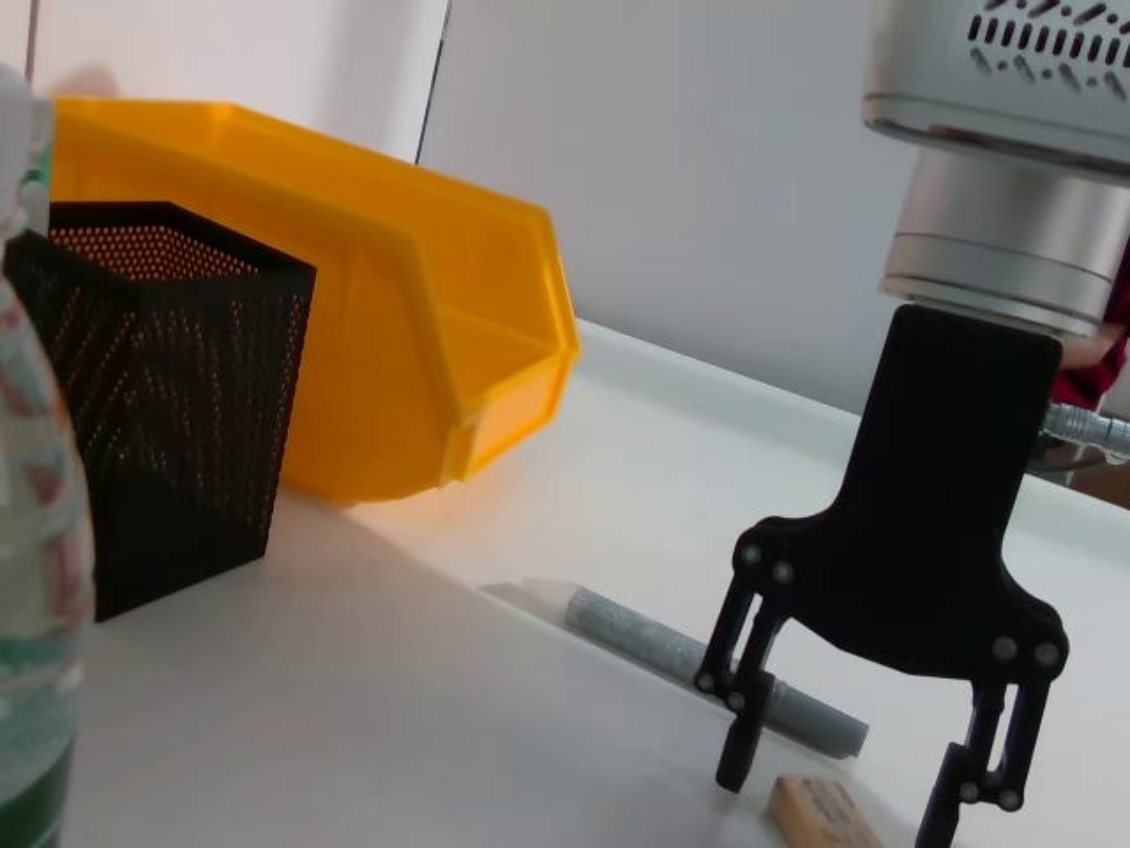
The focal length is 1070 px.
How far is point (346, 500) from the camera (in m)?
0.438
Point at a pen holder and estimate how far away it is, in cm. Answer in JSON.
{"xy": [170, 318], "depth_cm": 30.4}
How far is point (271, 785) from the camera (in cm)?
28.4
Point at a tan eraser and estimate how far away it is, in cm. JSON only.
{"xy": [814, 811], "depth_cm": 31.1}
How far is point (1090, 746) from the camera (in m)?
0.417
